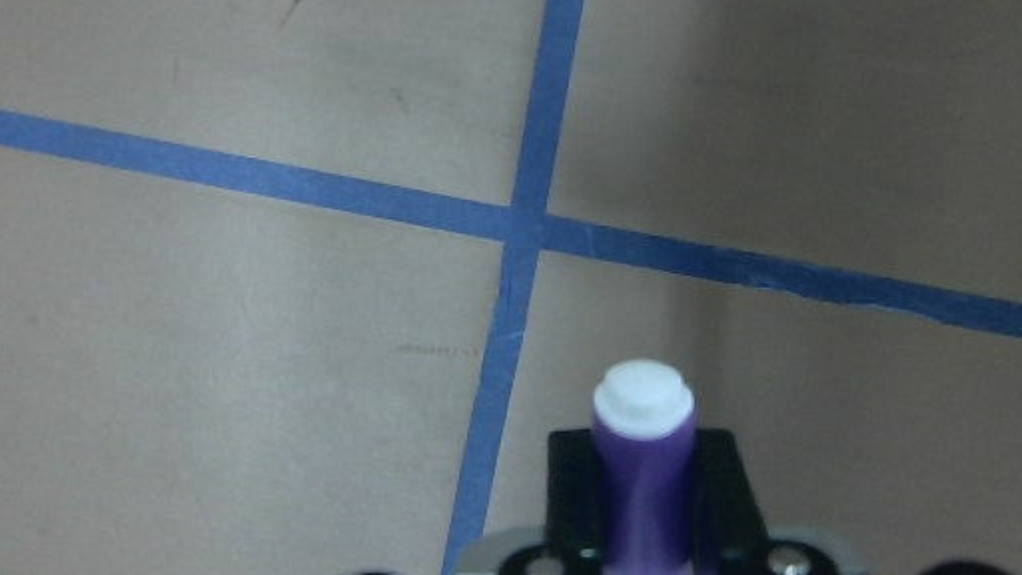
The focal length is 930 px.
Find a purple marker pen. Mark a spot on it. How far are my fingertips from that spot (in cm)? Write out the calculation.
Where the fingertips would meet: at (640, 487), depth ≈ 16.0 cm
Purple marker pen: at (645, 406), depth ≈ 14.1 cm
Ahead = object depth − fingertip depth = 14.1 − 16.0 = -1.9 cm
Right of the fingertips ≈ -0.1 cm
Down from the fingertips ≈ -1.9 cm
Total distance = √(ahead² + right² + down²) = √((-1.9)² + (-0.1)² + (-1.9)²) = 2.7 cm
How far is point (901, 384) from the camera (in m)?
0.265
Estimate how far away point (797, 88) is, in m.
0.250
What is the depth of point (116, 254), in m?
0.260
